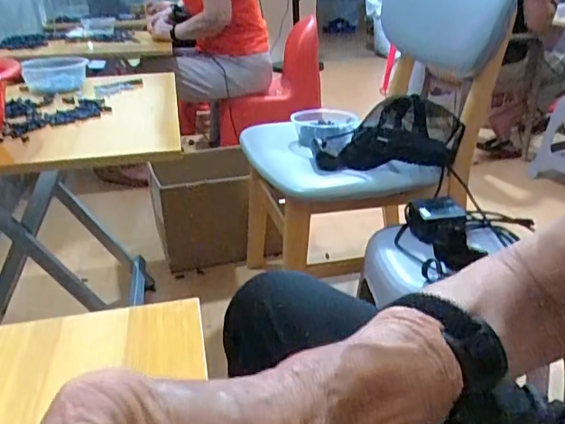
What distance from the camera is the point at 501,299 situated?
0.941ft

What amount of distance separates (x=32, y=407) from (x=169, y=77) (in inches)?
37.67

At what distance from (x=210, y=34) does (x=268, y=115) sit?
16.29 inches

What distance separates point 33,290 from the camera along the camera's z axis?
127.7 cm

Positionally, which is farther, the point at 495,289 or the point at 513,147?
the point at 513,147

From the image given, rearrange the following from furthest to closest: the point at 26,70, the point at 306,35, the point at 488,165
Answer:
the point at 488,165, the point at 306,35, the point at 26,70

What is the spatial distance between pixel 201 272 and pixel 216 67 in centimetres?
83.8

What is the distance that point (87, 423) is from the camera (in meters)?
0.136

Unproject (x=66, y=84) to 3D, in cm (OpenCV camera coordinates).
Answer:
(-46.7, -27.6, 110.8)

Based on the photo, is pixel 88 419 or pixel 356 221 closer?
pixel 88 419

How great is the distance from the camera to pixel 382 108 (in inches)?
39.14

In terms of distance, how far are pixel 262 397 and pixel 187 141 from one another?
7.329ft

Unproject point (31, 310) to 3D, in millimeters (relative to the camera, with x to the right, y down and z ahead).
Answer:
(-638, 251, 1302)

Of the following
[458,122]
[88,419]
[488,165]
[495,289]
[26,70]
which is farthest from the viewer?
[488,165]

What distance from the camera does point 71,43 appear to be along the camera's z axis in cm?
200.5

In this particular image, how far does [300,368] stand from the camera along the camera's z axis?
0.202m

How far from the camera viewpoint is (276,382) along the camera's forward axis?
0.188 meters

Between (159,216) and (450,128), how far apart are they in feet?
2.499

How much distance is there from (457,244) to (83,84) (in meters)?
0.835

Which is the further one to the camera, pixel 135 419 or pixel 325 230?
pixel 325 230

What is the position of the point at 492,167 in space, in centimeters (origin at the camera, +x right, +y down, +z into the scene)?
(83.3, -17.7, 203.6)

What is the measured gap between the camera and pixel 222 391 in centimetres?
16.7

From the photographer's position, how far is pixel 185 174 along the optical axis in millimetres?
1253
